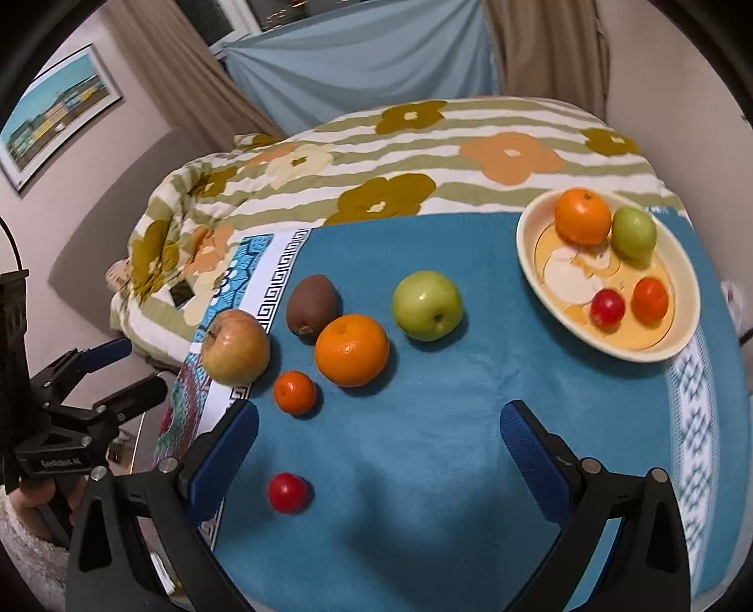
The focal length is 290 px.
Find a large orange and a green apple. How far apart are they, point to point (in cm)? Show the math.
Large orange: at (351, 351), depth ≈ 20.5 cm
Green apple: at (427, 304), depth ≈ 20.4 cm
Difference across the image ≈ 6.3 cm
Depth difference = 20.5 - 20.4 = 0.1 cm
Straight-line distance = √(difference across the image² + depth difference²) = √(6.3² + 0.1²) = 6.3 cm
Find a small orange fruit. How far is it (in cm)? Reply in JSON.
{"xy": [581, 213], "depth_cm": 20.0}
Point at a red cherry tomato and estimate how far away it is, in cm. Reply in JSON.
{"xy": [607, 304], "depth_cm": 17.1}
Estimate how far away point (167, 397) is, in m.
0.278
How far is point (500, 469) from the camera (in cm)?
17.0
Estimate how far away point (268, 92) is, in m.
1.104
